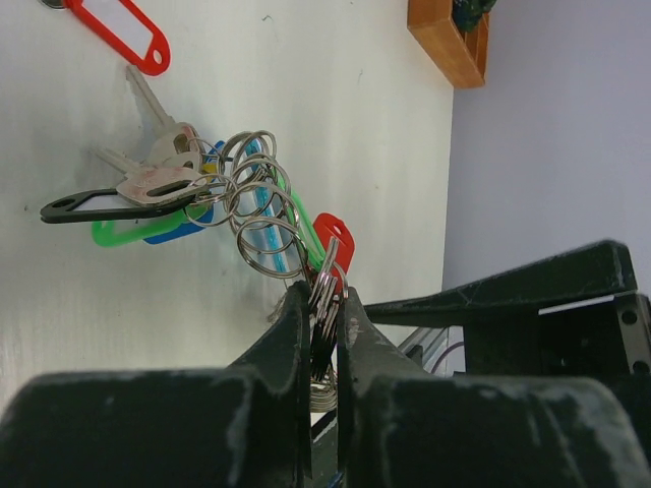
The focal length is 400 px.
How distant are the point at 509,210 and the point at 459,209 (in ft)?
0.28

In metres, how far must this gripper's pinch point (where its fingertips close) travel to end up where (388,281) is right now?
0.33

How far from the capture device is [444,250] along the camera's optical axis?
719 millimetres

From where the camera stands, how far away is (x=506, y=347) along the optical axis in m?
0.20

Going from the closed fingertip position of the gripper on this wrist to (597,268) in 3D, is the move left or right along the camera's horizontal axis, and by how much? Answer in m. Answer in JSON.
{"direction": "right", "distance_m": 0.107}

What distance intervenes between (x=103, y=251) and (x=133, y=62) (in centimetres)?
8.1

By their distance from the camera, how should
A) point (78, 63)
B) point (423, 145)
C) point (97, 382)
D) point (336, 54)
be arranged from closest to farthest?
point (97, 382) < point (78, 63) < point (336, 54) < point (423, 145)

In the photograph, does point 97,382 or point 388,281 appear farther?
point 388,281

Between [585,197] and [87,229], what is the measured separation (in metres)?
0.69

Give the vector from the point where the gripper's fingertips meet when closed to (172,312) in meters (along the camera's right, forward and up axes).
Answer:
(-0.078, 0.049, -0.016)

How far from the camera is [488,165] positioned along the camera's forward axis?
69.3 centimetres

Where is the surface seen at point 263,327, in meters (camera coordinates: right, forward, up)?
(-0.046, 0.267, -0.057)

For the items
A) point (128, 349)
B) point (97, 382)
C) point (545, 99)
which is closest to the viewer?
point (97, 382)

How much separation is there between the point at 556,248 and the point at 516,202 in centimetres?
10.0

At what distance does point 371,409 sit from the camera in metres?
0.04

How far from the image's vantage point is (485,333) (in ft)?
0.67

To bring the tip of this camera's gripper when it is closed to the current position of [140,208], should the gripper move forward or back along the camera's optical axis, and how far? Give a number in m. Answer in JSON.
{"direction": "back", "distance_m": 0.018}

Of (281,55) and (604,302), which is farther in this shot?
(281,55)

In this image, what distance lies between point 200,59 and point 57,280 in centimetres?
12.5

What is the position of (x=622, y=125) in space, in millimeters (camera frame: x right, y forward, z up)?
(442, 598, 179)

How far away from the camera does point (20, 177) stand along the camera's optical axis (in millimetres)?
136

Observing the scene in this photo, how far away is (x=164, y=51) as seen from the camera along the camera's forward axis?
179 mm

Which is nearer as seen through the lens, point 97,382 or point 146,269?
point 97,382

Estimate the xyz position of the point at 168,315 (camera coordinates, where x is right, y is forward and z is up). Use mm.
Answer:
(-81, 196, -36)

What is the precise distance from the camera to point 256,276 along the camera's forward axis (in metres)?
0.26

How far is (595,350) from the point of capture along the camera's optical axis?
17.1cm

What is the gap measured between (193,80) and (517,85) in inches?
24.58
